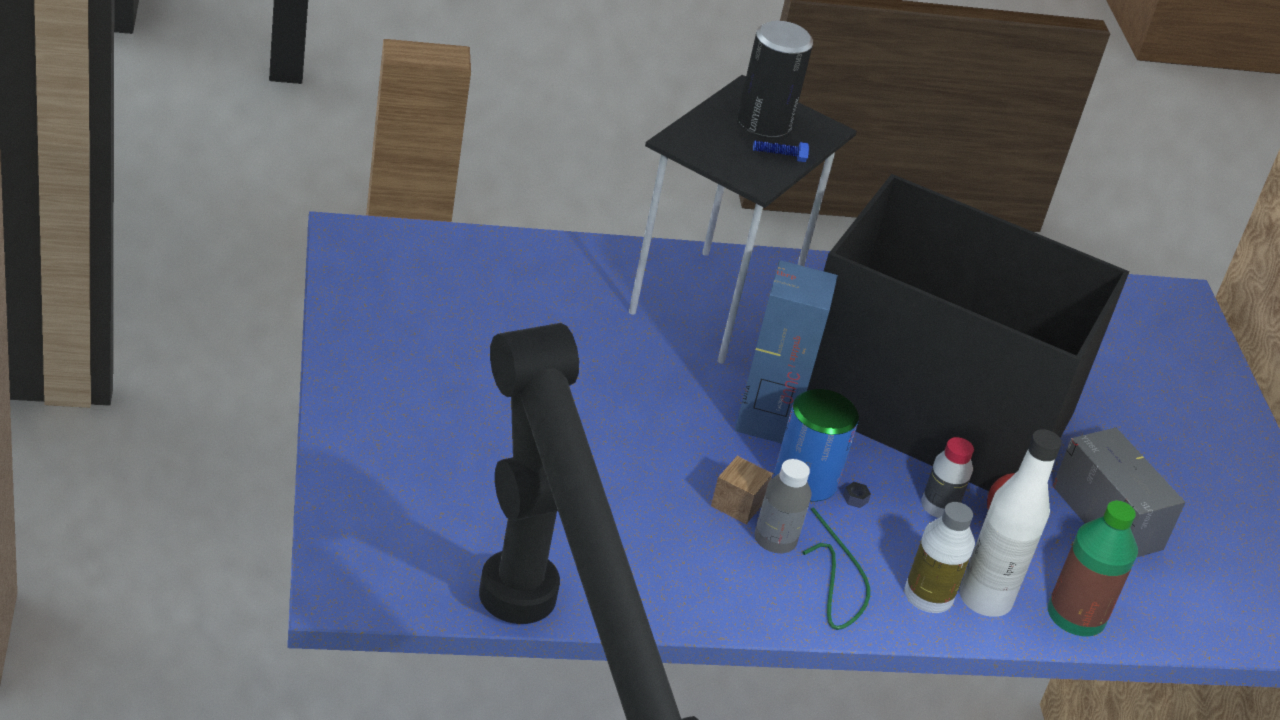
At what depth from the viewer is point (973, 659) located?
7.110 feet

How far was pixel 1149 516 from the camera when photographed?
2.28 m

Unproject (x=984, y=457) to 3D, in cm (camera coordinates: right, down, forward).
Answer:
(39.3, 11.1, 235.1)

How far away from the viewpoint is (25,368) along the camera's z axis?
345.6 cm

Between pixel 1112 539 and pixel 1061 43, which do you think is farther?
pixel 1061 43

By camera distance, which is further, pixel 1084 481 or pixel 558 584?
pixel 1084 481

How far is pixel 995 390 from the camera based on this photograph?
229.5cm

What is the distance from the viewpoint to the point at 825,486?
229.4 centimetres

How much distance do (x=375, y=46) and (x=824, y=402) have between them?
2518mm

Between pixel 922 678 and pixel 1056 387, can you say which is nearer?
pixel 1056 387

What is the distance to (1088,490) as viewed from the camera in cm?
234.0

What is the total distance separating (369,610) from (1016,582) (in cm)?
68.1

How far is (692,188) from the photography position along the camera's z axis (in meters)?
4.33

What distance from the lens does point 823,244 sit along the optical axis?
4.25 meters

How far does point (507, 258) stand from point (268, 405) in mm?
1159

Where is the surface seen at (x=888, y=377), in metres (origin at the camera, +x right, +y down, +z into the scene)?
(0.283, 0.020, 2.353)

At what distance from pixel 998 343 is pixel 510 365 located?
60.4 centimetres
